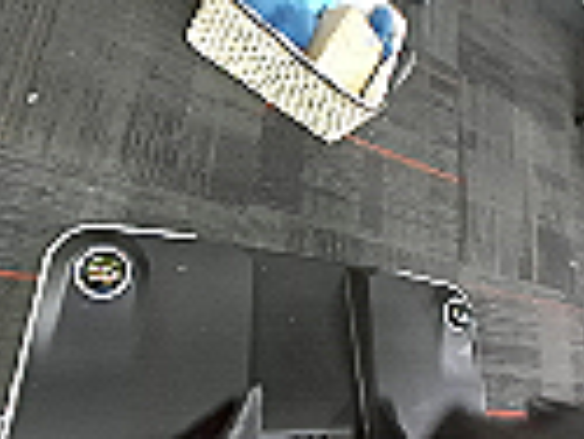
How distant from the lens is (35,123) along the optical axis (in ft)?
2.31

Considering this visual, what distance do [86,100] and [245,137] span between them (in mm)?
298

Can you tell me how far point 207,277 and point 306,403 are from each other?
0.22 metres

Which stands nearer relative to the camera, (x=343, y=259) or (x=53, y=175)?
(x=53, y=175)

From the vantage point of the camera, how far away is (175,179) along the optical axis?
801 millimetres

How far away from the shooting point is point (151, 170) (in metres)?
0.78

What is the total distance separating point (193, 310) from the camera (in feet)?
1.65

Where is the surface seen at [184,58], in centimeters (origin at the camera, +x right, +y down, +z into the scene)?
(-21.4, -32.4, 86.1)

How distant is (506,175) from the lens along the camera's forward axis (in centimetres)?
132.5

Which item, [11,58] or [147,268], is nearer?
[147,268]

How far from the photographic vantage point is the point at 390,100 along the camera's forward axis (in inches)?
44.65

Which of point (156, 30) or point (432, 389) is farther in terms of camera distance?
point (156, 30)

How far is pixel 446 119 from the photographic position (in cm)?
123.6

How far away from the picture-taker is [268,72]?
33.52 inches

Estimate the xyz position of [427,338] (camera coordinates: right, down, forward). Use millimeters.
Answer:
(220, 193, 662)

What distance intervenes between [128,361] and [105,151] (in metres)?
0.43

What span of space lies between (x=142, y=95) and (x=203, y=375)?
0.55m

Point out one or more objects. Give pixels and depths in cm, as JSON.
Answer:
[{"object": "brown packet", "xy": [348, 49], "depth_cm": 86.1}]
